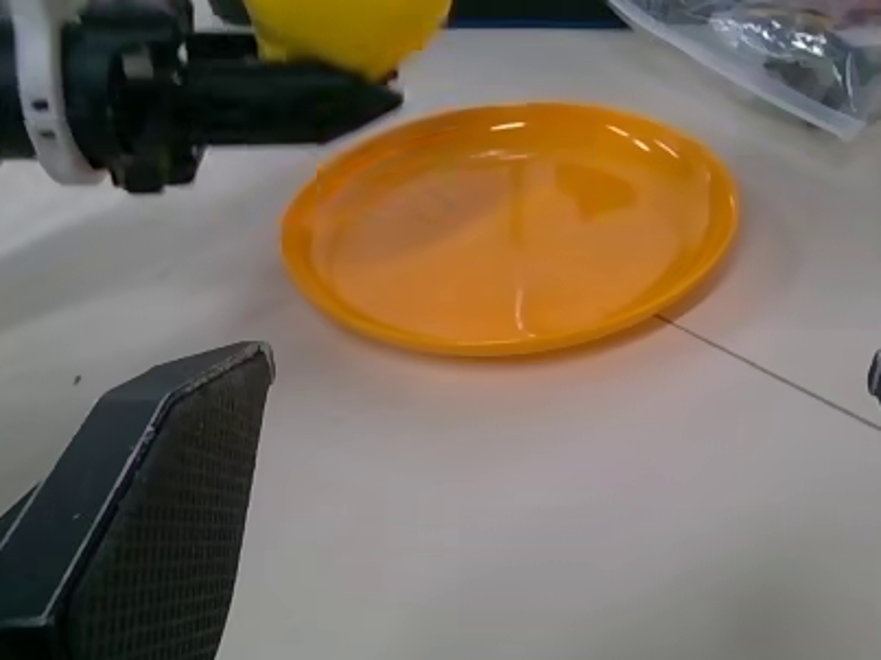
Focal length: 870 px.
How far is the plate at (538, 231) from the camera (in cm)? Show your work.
True span ≈ 19.4 cm
Edge pixels: (280, 231), (735, 231)
Span in pixels = 735 - 280 = 455 px
Depth = focal length · true span / span in pixels = 870 · 19.4 / 455 = 37.1 cm
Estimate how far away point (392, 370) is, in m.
0.328
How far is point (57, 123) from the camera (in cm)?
28.5
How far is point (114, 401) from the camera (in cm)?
7.8
